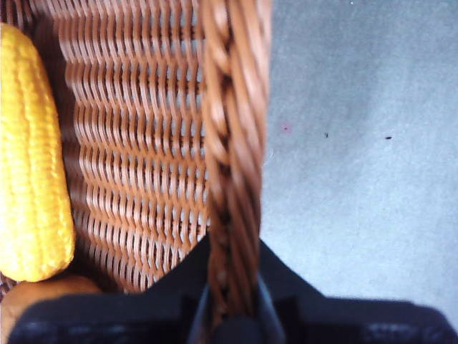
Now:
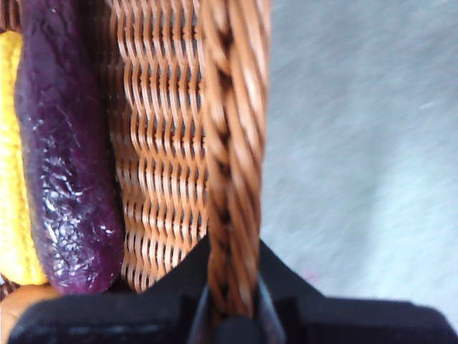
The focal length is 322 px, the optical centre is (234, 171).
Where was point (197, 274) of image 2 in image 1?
on the gripper
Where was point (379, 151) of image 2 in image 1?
[332, 35]
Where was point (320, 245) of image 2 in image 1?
[296, 105]
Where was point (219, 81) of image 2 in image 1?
moved
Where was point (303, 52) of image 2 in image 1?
out of view
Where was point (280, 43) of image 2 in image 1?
out of view
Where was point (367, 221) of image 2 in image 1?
[326, 83]
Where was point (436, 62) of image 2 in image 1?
out of view
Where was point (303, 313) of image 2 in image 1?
on the gripper
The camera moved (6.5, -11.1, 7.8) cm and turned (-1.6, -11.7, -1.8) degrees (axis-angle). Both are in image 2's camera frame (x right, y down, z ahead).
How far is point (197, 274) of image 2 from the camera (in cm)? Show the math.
In image 1: it moves with the camera, so can't triangulate
Depth by eye ≈ 8.9 cm
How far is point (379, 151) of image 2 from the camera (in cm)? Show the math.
In image 1: (332, 35)
Lens distortion: small
Without the rotation = (332, 35) rotated by (1.6, 11.7, 1.8) degrees = (417, 16)
Shift in y = 16 − 151 = -135 px
Pixels from centre = 16 − 171 = -155 px
Depth = (focal length × move down − pixels from centre × move ahead) ÷ shift = (322 × (-11.1) − (-155) × 7.8) ÷ (-135) = (-3574.2 − (-1209)) ÷ (-135) = -2365.2 ÷ (-135) = 17.5 cm
